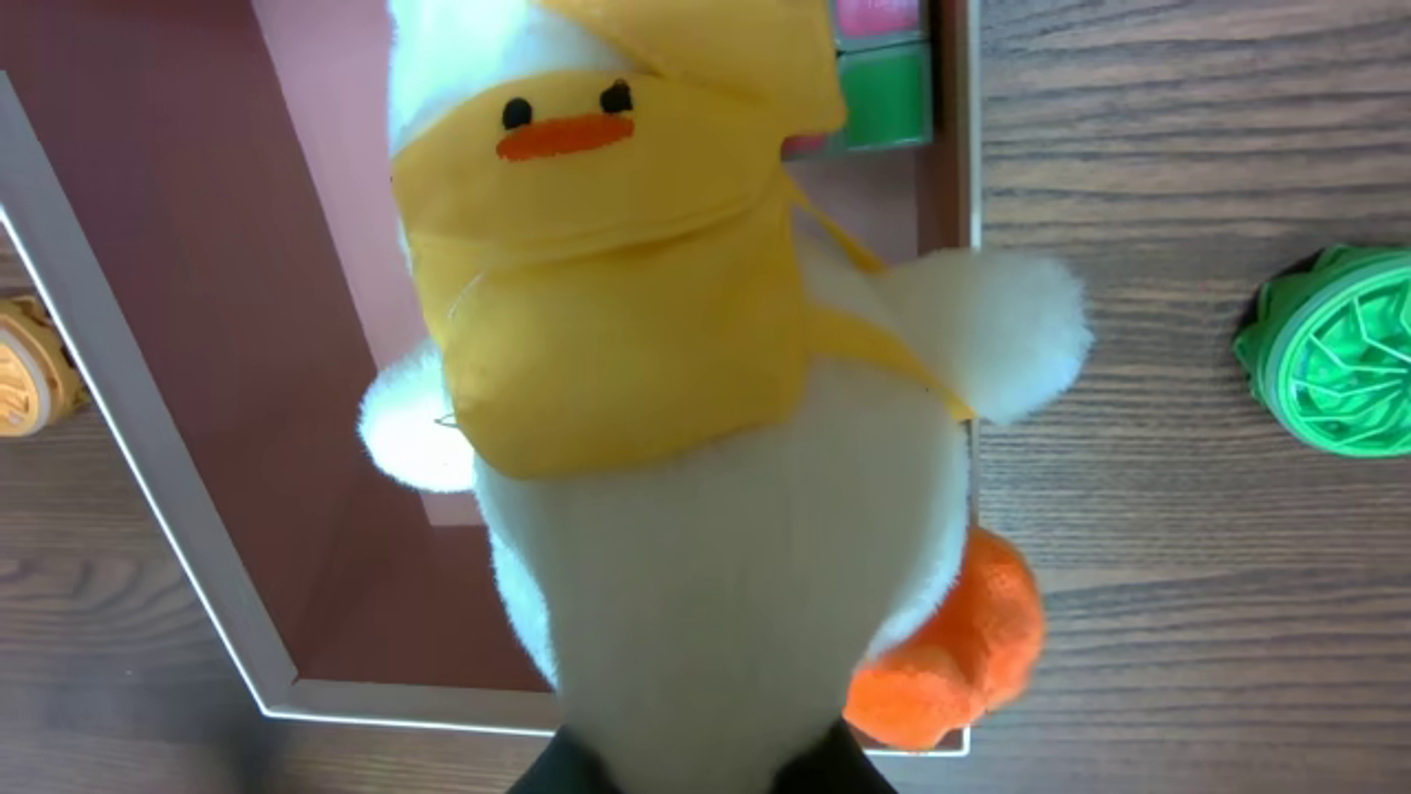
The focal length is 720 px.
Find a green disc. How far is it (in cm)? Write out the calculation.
Pixel: (1332, 356)
Opposite edges: (1320, 252), (1320, 448)
Size in the image = 448 - 252 = 196 px
Physical size ≈ 5.0 cm
Distance from the camera = focal length · physical size / size in the image = 720 · 5.0 / 196 = 18.4 cm
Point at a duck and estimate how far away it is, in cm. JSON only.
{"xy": [686, 442], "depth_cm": 7.4}
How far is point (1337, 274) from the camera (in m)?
0.173
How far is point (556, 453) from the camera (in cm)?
7.4
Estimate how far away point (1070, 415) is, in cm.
21.6
